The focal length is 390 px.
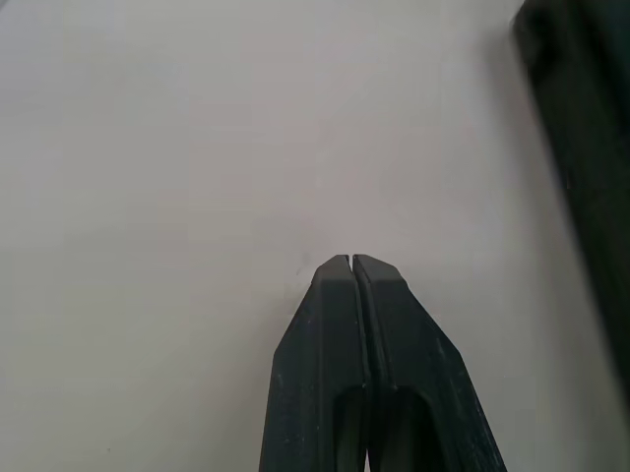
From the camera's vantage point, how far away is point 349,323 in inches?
2.63

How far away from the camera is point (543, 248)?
114mm

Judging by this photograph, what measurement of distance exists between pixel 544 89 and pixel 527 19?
32 mm

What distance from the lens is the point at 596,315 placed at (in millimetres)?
107

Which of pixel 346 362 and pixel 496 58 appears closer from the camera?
pixel 346 362

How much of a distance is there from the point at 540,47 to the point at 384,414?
5.56 inches

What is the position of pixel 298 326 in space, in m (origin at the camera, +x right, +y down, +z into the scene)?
(-0.003, 0.016, 0.069)

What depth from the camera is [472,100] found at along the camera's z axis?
0.137 m

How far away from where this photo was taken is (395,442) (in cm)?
6.0

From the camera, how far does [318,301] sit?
72 mm

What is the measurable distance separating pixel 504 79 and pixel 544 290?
0.082 m

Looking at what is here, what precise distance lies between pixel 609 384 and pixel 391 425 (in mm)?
77

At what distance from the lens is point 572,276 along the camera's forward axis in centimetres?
11.1

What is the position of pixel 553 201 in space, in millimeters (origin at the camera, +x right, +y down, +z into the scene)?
(75, -12, 121)

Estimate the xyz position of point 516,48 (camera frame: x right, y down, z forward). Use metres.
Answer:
(0.078, -0.074, 0.149)

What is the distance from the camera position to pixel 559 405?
3.77 inches

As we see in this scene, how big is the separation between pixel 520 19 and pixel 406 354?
0.149 metres

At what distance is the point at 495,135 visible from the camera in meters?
0.131

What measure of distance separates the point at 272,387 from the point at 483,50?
147 millimetres
